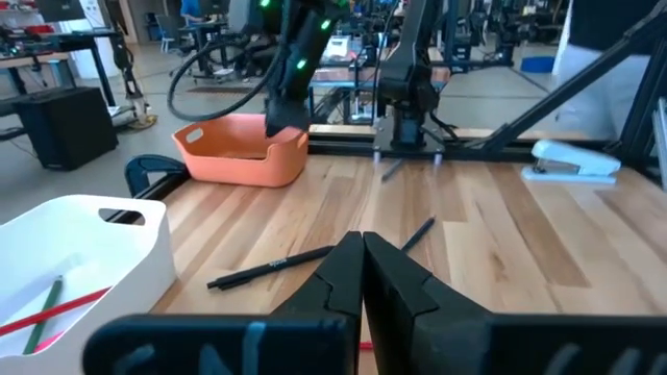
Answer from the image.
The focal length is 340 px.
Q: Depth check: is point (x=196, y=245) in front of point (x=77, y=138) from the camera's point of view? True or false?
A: true
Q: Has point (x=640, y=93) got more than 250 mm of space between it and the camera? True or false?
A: true
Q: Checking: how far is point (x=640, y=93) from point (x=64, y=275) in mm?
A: approx. 809 mm
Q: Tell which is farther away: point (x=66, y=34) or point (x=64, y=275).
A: point (x=66, y=34)
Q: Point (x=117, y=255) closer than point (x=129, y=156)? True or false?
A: true
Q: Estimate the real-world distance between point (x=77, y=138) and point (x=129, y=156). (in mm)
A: approx. 404 mm
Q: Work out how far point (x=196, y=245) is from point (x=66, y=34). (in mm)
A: approx. 4157 mm
